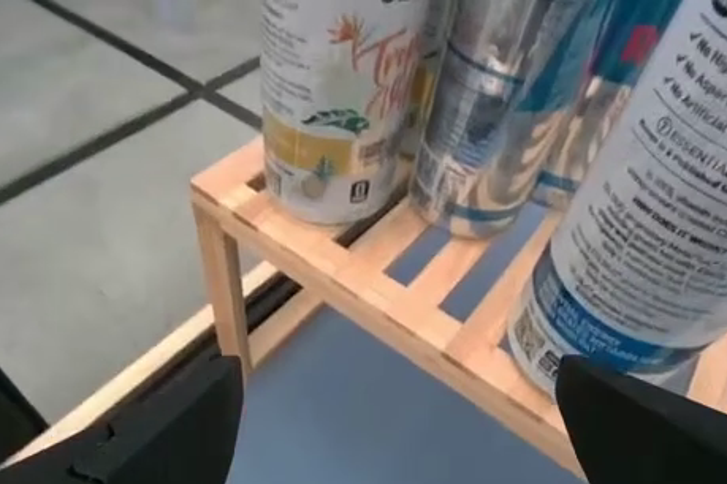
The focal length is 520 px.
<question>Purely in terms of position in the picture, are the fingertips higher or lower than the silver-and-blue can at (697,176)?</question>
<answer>lower</answer>
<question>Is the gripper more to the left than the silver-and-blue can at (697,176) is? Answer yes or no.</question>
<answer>yes</answer>
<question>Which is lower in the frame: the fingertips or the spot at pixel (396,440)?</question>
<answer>the spot at pixel (396,440)</answer>
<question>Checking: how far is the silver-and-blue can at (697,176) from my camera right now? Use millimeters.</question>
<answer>111</answer>
